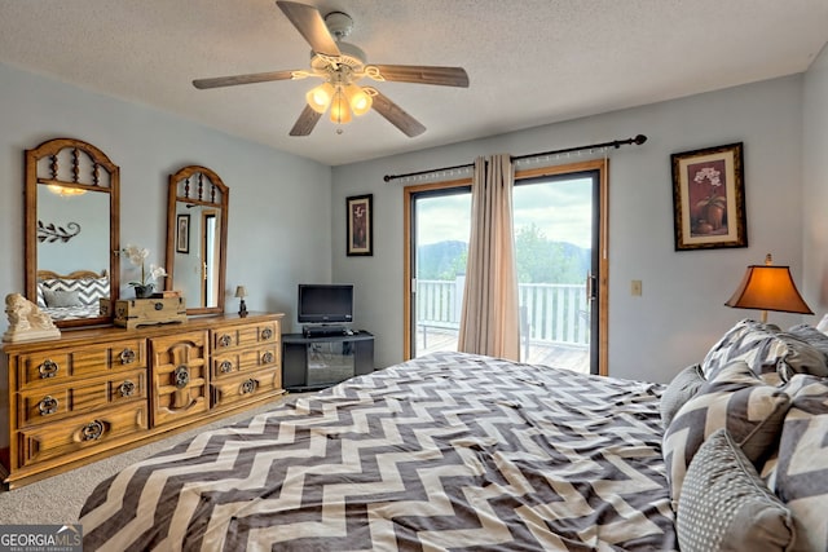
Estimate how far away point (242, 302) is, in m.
3.598
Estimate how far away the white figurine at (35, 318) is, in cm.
224.0
